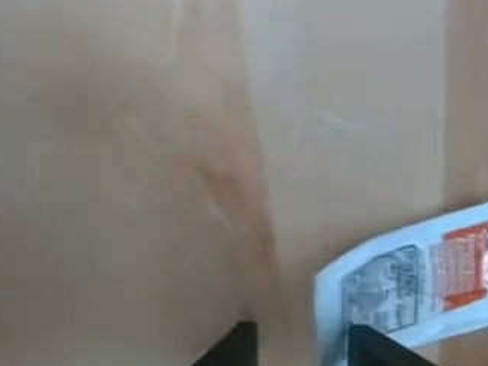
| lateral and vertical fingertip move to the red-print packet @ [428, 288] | 3.4 centimetres right; 0.3 centimetres up |
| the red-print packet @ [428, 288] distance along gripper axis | 2.2 centimetres |
